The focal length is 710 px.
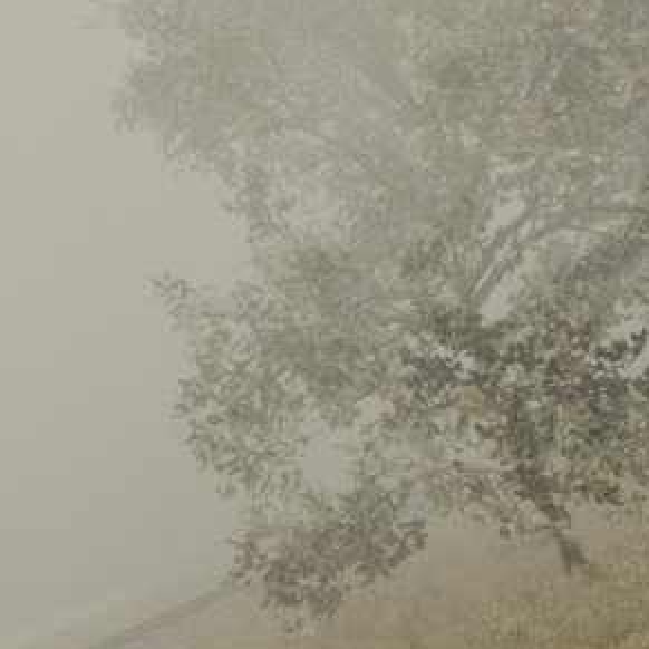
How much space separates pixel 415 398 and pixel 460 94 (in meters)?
4.77

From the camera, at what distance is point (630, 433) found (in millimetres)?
9541

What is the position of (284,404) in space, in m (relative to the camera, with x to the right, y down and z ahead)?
(-0.83, 1.70, 14.28)

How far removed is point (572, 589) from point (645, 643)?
10.1 ft

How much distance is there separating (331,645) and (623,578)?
6.34m

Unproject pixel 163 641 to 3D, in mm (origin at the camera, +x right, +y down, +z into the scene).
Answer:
(-5049, 9998, 21372)

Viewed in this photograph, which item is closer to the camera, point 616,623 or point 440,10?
point 616,623

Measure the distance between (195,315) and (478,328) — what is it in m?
5.03

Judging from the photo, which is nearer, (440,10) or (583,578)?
(440,10)

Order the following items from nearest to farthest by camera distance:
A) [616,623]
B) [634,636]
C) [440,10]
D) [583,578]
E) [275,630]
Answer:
[634,636], [616,623], [440,10], [583,578], [275,630]

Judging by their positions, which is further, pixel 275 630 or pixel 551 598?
pixel 275 630

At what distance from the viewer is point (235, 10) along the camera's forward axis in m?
13.0

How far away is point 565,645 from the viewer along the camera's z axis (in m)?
9.58

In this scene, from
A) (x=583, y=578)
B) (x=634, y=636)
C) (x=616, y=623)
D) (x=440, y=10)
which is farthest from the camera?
(x=583, y=578)

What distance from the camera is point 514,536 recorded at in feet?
64.4

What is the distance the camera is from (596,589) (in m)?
12.3

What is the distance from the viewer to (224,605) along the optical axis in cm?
2345

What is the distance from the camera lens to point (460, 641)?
12.3m

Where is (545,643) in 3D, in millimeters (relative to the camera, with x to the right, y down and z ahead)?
(3450, 5053, 10892)
